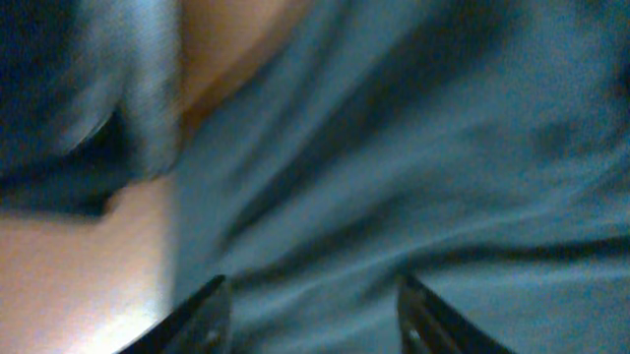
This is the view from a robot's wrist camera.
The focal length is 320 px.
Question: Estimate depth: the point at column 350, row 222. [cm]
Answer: 18.2

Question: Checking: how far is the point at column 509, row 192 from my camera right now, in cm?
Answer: 18.0

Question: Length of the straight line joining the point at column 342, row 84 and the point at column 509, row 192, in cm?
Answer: 11.3

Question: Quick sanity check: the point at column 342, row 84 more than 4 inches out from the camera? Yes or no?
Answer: yes

